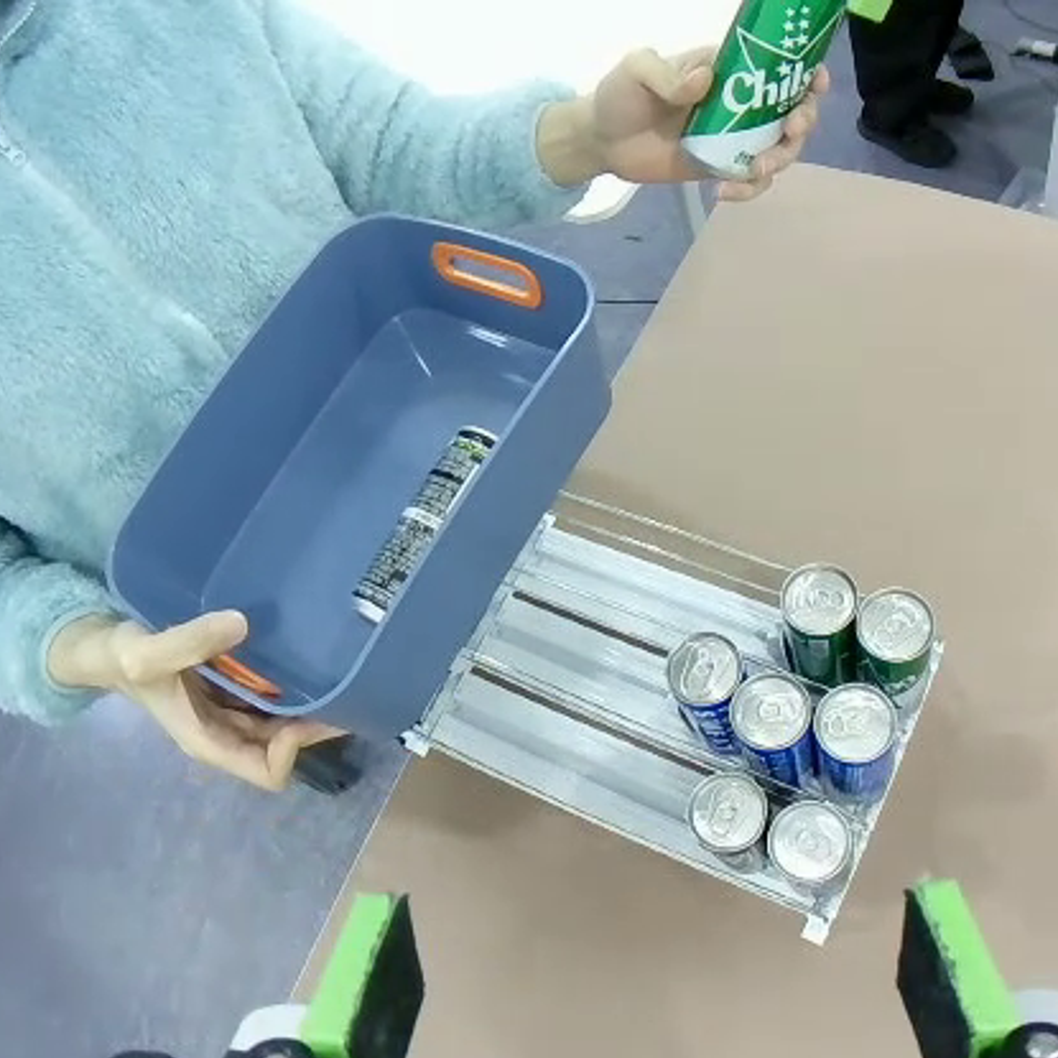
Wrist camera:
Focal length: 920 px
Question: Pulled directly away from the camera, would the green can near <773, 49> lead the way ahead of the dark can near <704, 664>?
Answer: no

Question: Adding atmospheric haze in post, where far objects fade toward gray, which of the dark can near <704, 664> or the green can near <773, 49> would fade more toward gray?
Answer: the dark can

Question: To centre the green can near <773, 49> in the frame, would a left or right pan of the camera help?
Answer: right

